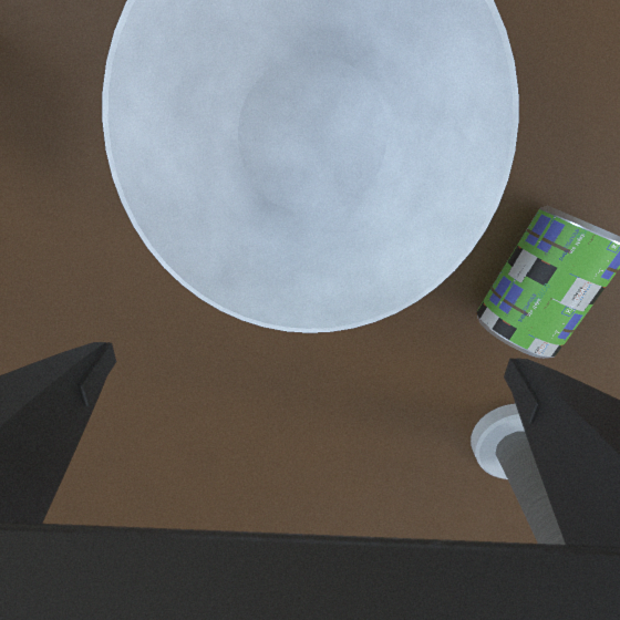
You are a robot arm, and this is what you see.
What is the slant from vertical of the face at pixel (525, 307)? 51°
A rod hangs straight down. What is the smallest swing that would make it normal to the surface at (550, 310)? 12°
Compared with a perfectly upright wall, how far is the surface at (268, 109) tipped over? 90°
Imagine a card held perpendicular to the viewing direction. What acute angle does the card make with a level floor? 24°
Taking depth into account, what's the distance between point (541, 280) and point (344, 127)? 19.7 centimetres
